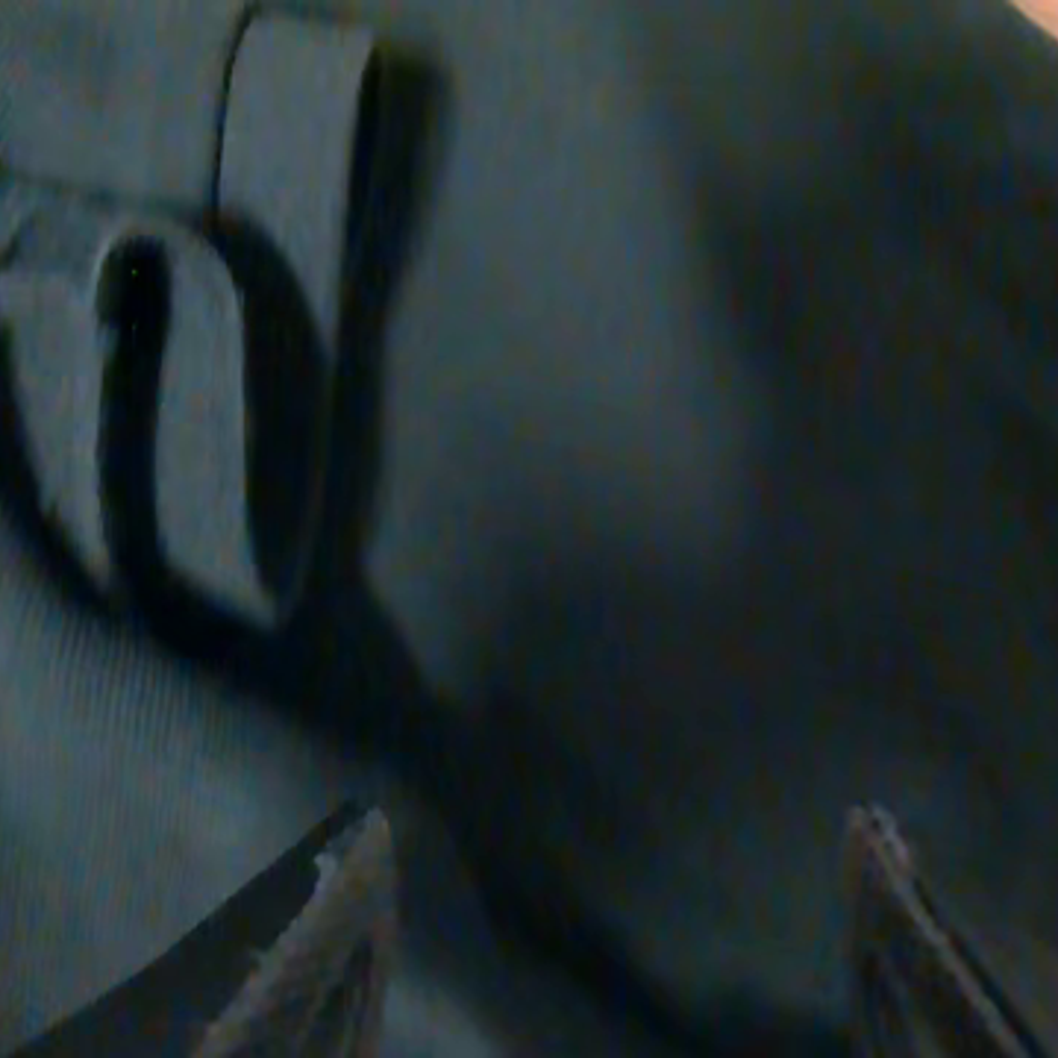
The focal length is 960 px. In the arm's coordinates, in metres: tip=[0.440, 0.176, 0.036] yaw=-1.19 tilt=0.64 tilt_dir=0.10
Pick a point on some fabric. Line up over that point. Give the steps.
Fabric: pixel (891, 483)
Where the gripper would land: (551, 817)
Gap right in the picture ~ 0.057 m
Gap up in the picture ~ 0.054 m
Picture right, in the arm's axes = (cos(yaw), sin(yaw)) = (cos(-1.19), sin(-1.19)) = (0.372, -0.928)
Picture up, in the arm's axes = (-sin(yaw), cos(yaw)) = (0.928, 0.372)
Move = gap right * picture right + gap up * picture up = 0.057 * (0.372, -0.928) + 0.054 * (0.928, 0.372) = (0.071, -0.033) m
Goal = tip + move = (0.440, 0.176) + (0.071, -0.033) = (0.511, 0.143) m
Length of the move = sqrt(0.071**2 + (-0.033)**2) = 0.078 m
Lined up to begin with (within 0.02 m)? 0.078 >= 0.02, so no
